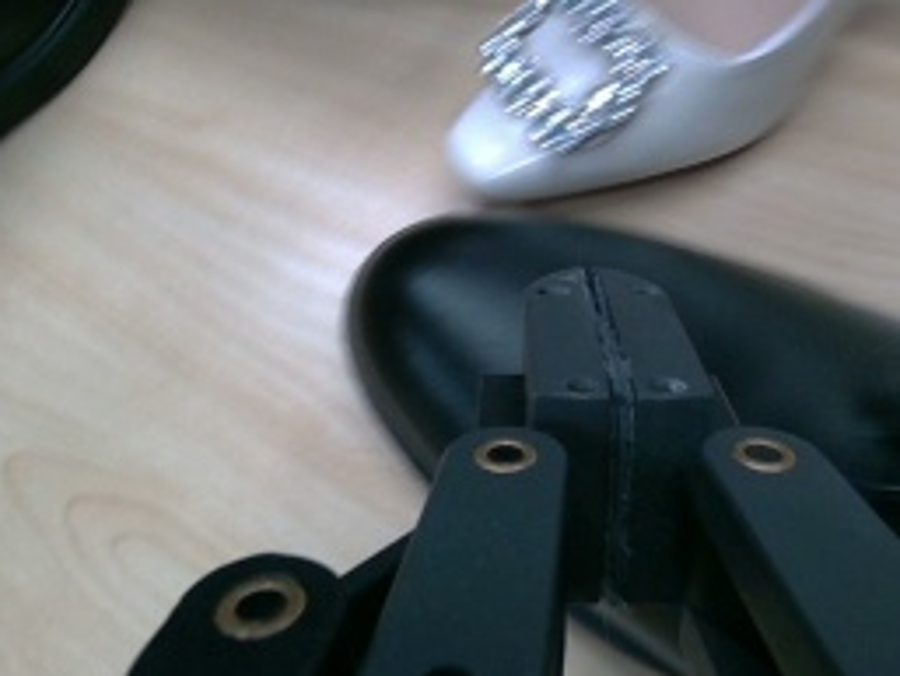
[request] From this vantage point, how far off is the rhinestone buckle at (572, 124)? Round it. Answer in a sentence.
[reply] From the lens, the rhinestone buckle at (572, 124) is about 8 inches away.
[request] With the gripper opened to 4 inches, will the rhinestone buckle at (572, 124) fit between the fingers?
[reply] yes
